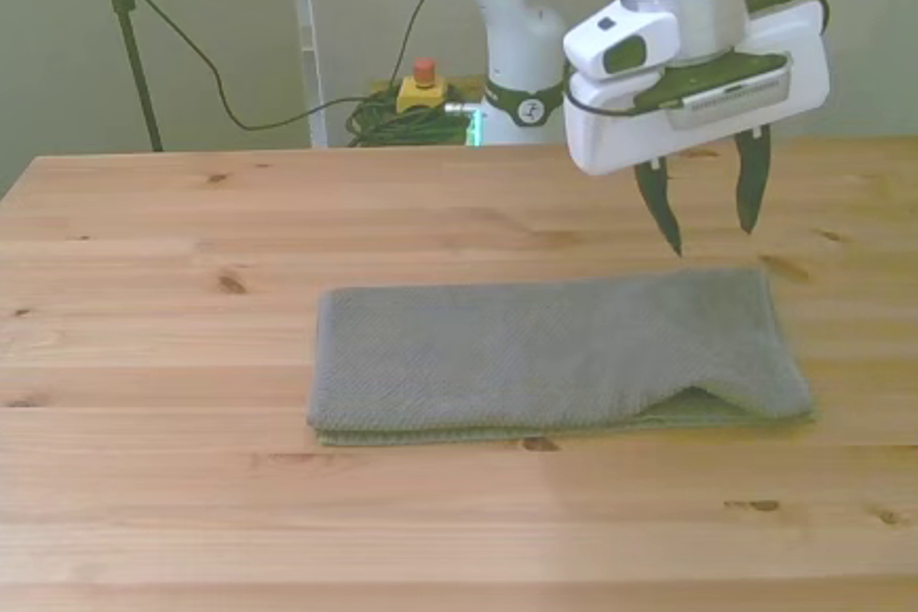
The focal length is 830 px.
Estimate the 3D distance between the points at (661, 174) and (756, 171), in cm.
7.9
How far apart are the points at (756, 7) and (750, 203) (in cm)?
15.9
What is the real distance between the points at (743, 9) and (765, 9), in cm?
4.2
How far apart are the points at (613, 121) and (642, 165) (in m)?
0.051
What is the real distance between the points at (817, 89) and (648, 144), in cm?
13.3
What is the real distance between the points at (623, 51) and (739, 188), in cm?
17.9
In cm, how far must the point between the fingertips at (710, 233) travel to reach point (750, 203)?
4.1
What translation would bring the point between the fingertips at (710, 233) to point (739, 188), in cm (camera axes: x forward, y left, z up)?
-1.8, -1.7, 3.7
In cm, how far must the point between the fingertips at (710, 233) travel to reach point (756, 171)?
6.4
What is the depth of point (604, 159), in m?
0.631
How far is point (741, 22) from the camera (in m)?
0.579
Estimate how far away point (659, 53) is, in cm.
58.0
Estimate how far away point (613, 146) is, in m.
0.627
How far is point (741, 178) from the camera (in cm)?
66.5
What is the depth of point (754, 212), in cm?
67.7
